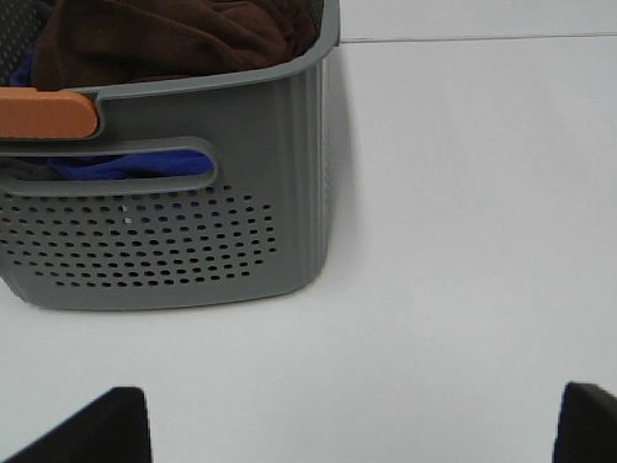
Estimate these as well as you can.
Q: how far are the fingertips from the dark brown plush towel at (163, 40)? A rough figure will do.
around 16 inches
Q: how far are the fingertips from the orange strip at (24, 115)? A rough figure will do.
around 10 inches
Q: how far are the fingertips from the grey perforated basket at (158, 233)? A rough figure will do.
around 11 inches
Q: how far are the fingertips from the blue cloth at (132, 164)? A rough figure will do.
around 11 inches
